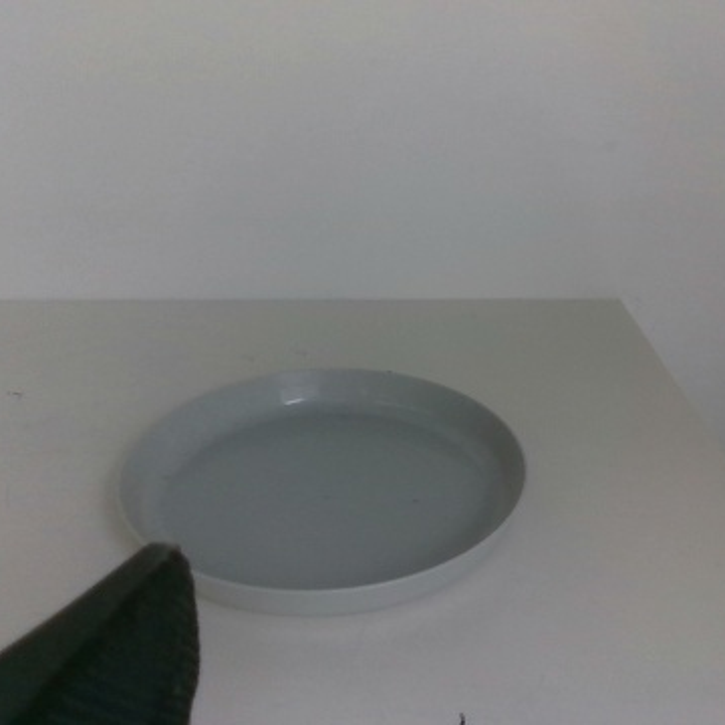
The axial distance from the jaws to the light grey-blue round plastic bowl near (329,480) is 11.5 in.
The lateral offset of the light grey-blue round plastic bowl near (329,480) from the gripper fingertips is 2.1 in to the left.
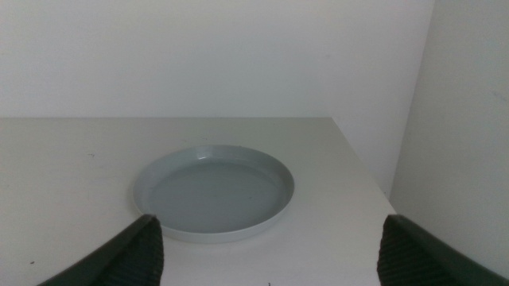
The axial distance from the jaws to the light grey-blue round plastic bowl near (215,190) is 11.4 in.
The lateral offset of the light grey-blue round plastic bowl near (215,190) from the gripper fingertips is 2.1 in to the left.
